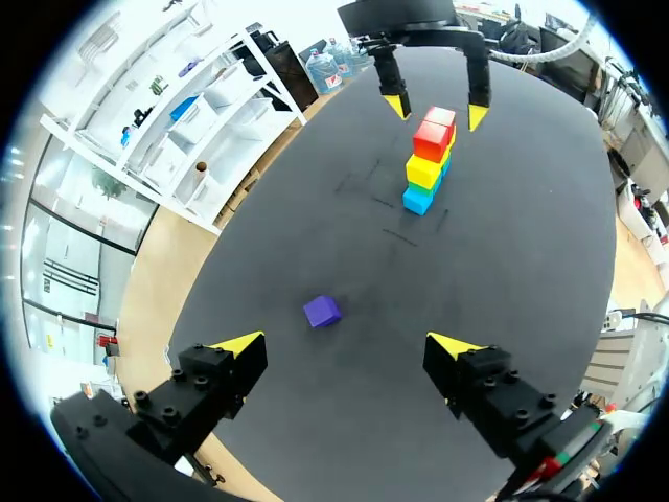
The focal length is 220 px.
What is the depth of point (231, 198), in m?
1.501
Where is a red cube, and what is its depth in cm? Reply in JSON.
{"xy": [431, 138], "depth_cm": 17.8}
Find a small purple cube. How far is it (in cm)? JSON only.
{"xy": [321, 311], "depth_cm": 25.6}
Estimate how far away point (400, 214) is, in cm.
29.3
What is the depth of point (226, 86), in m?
0.929
